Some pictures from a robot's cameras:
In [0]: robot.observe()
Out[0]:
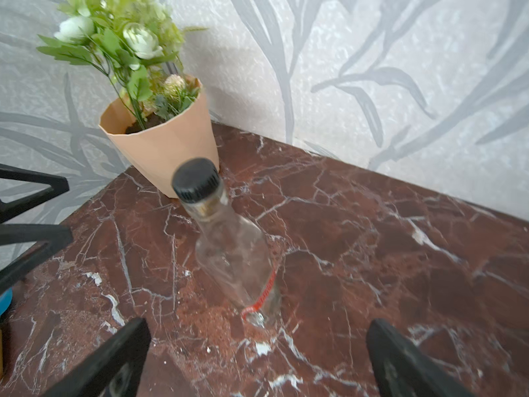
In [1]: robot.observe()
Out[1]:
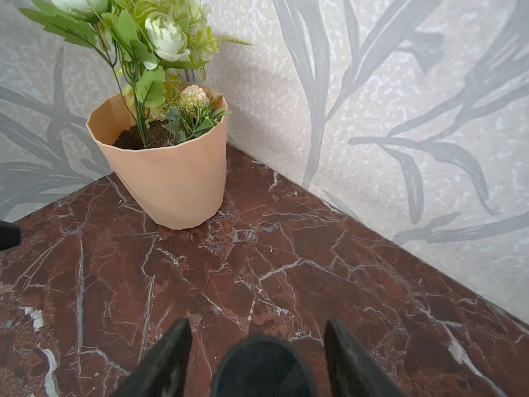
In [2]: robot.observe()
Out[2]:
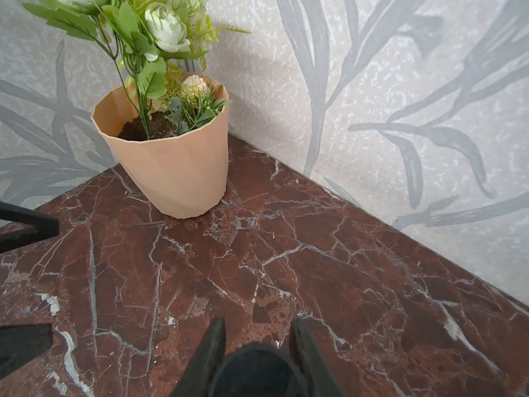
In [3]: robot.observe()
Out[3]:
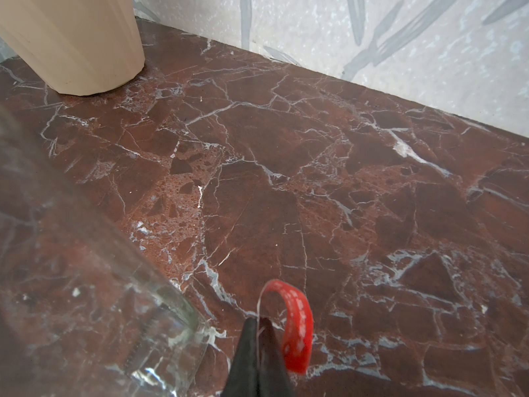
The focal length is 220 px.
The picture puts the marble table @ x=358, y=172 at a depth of 257 millimeters.
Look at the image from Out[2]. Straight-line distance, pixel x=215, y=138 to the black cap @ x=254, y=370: 296 millimeters.
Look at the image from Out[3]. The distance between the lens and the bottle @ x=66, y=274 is 183 millimeters.
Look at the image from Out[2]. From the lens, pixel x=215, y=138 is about 323 millimeters away.
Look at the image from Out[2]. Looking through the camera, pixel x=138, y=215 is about 425 millimeters away.
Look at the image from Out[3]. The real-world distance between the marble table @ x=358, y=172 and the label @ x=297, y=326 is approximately 205 millimeters.
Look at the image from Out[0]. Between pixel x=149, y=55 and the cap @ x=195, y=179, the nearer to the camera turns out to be the cap @ x=195, y=179.
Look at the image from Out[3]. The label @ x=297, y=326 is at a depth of 90 millimeters.
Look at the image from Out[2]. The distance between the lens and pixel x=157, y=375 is 274 millimeters.
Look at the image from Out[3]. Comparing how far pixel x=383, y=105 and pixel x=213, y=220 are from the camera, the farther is pixel x=383, y=105.
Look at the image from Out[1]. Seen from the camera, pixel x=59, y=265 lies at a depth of 353 millimeters.
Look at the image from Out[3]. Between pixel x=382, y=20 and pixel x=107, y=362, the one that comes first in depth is pixel x=107, y=362.
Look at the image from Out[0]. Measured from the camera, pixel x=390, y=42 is 338 millimeters away.
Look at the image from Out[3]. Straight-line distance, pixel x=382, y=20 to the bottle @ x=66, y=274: 453 millimeters.
